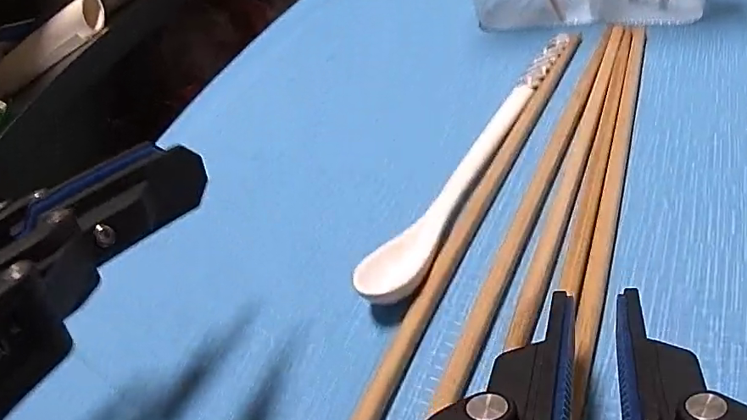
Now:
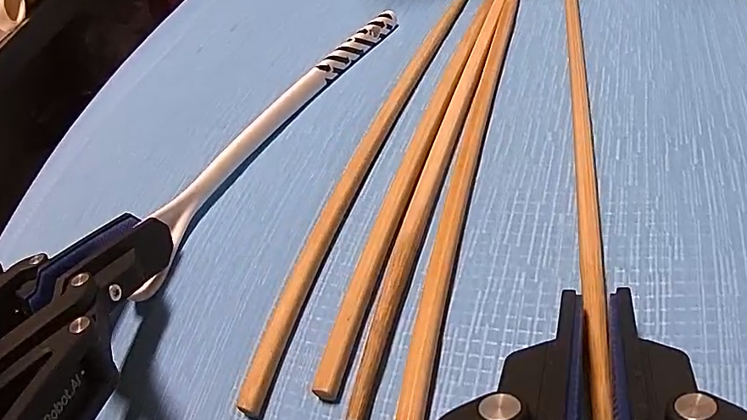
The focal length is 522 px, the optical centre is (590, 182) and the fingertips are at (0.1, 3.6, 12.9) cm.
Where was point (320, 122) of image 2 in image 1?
[424, 171]
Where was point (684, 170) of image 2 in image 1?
out of view
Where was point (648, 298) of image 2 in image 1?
out of view
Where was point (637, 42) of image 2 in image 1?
[746, 105]
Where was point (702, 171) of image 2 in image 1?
out of view
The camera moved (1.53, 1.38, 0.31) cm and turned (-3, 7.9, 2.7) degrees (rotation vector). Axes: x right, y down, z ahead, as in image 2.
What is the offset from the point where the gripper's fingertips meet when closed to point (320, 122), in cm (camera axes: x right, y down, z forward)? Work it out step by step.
Same point in image 1: (424, 171)
Lens distortion: too large to triangulate
Depth by eye ≈ 19.5 cm
Right of the camera ≈ -11.2 cm
Down from the camera ≈ -2.5 cm
Offset = (right, down, depth) - fingertips = (-11.2, -2.5, 19.5) - (0.1, 3.6, 12.9) = (-11.3, -6.1, 6.6) cm
Between the fingers? no
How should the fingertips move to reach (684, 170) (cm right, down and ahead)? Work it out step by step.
Same point in image 1: out of view, so can't triangulate
Depth by eye ≈ 16.7 cm
Right of the camera = (x - centre x) · depth / focal length = (684 - 590) · 16.7 / 522 = 3.0 cm
Down from the camera = (y - centre y) · depth / focal length = (170 - 182) · 16.7 / 522 = -0.4 cm
Offset = (right, down, depth) - fingertips = (3.0, -0.4, 16.7) - (0.1, 3.6, 12.9) = (2.9, -4.0, 3.8) cm
Between the fingers? no
